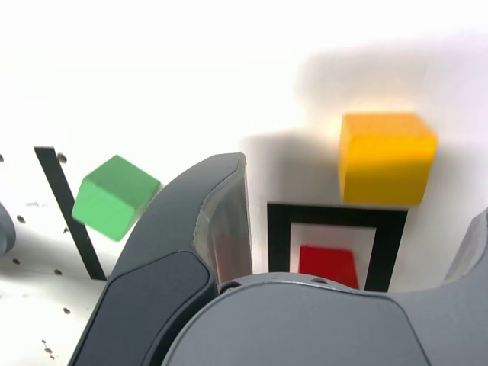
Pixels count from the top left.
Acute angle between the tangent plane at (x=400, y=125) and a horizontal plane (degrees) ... 89 deg
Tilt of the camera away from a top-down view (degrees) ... 31 deg
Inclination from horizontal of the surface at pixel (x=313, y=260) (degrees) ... 84 deg
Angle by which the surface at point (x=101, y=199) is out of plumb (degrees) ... 89 deg
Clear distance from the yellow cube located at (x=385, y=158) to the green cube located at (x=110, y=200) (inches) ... 5.1 inches
